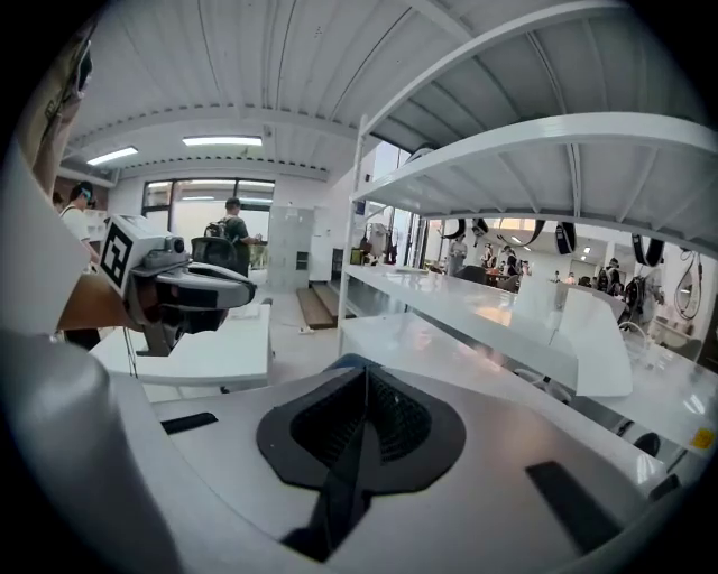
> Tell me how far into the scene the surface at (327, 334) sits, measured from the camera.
7.2ft, roughly.
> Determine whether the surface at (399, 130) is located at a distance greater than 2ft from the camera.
yes
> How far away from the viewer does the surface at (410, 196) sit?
Maybe 2.7ft.
